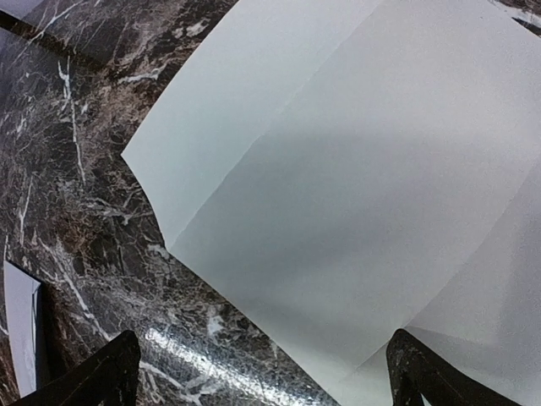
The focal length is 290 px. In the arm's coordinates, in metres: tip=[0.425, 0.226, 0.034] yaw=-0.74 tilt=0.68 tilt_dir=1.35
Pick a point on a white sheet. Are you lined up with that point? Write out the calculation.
White sheet: pixel (352, 209)
Going straight down, the gripper lands at: (281, 334)
Error right in the image ≈ 0.028 m
Error up in the image ≈ 0.050 m
Image right, in the arm's axes = (cos(yaw), sin(yaw)) = (cos(-0.74), sin(-0.74)) = (0.738, -0.674)
Image up, in the arm's axes = (-sin(yaw), cos(yaw)) = (0.674, 0.738)
Move = error right × image right + error up × image up = 0.028 × (0.738, -0.674) + 0.050 × (0.674, 0.738) = (0.054, 0.018) m
New position = tip + move = (0.425, 0.226) + (0.054, 0.018) = (0.479, 0.244) m
Distance to move = √(0.054² + 0.018²) = 0.057 m
Lined up (within 0.02 m)? 0.057 ≥ 0.02, so no
